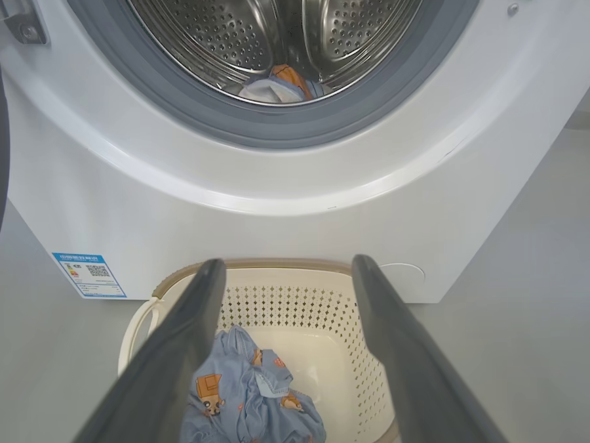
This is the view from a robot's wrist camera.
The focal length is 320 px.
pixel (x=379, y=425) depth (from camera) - 325 mm.
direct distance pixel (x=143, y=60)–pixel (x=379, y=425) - 396 mm.
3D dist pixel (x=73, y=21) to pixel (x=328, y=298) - 395 mm.
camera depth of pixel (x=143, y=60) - 258 mm.
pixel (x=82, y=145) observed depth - 292 mm.
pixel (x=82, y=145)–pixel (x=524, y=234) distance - 773 mm.
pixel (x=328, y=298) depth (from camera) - 450 mm.
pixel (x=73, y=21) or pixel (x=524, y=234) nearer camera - Pixel (x=73, y=21).
